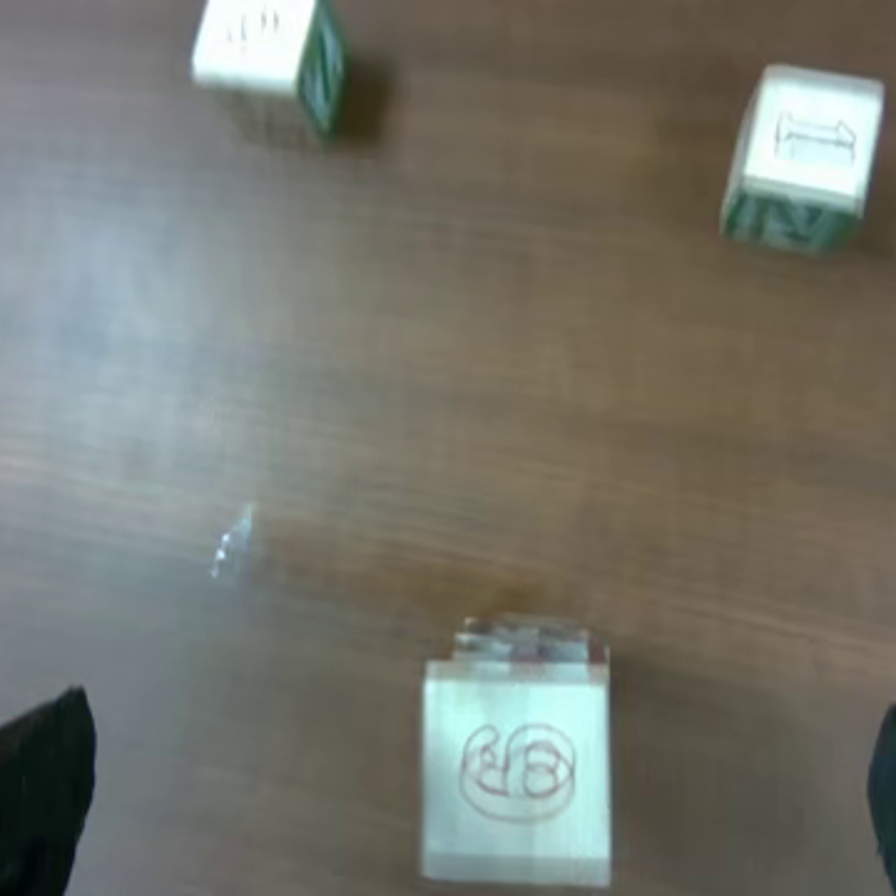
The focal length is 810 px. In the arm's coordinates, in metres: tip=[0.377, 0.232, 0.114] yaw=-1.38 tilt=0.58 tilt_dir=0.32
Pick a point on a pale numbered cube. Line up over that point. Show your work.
Pale numbered cube: pixel (516, 713)
Spot straight below the gripper: (499, 697)
Offset right in the image ≈ 0.003 m
Offset up in the image ≈ -0.003 m
Image right, in the arm's axes = (cos(yaw), sin(yaw)) = (cos(-1.38), sin(-1.38)) = (0.190, -0.982)
Image up, in the arm's axes = (-sin(yaw), cos(yaw)) = (0.982, 0.190)
Move = offset right · image right + offset up · image up = 0.003 · (0.190, -0.982) + (-0.003) · (0.982, 0.190) = (-0.002, -0.004) m
New position = tip + move = (0.377, 0.232) + (-0.002, -0.004) = (0.375, 0.228) m
Length of the move = √((-0.002)² + (-0.004)²) = 0.004 m
Lined up to begin with (within 0.02 m)? 0.004 < 0.02, so yes
